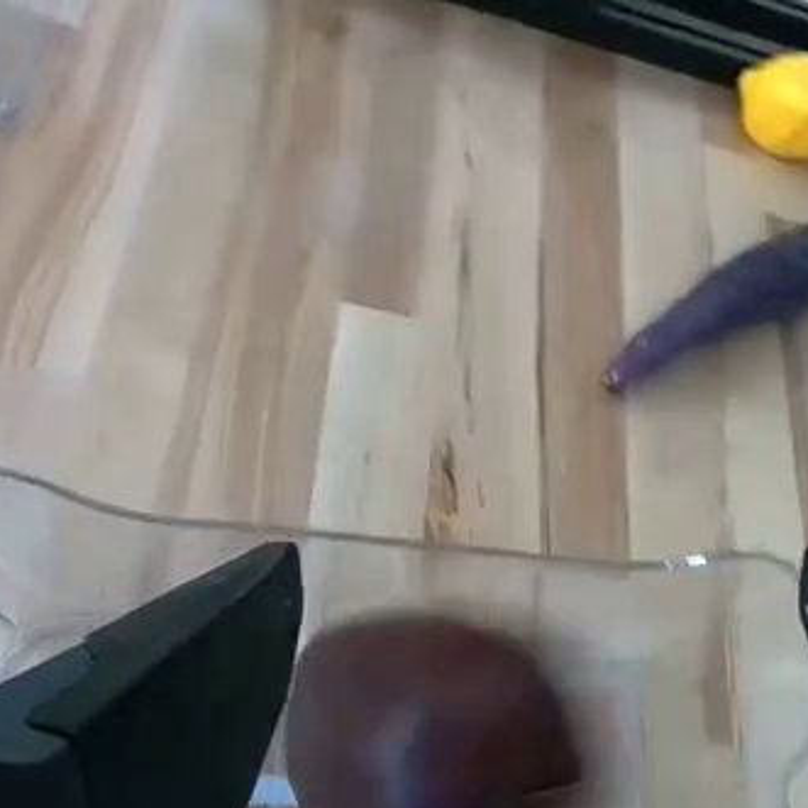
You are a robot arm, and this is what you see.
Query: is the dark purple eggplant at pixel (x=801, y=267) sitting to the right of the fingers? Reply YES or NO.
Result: YES
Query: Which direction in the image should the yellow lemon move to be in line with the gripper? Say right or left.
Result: Left
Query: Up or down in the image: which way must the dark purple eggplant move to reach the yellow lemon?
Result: Up
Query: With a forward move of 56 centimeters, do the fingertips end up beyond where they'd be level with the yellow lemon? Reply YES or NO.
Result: YES
